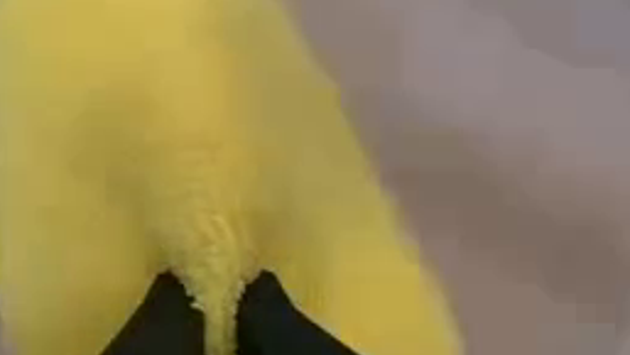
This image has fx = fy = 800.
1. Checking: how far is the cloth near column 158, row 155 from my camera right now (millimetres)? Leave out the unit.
112
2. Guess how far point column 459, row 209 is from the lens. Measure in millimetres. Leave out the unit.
316
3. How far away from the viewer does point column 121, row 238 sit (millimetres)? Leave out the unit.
109
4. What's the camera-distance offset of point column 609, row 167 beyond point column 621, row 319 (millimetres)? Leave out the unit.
55
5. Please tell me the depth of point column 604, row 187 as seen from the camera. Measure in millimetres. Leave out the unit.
330
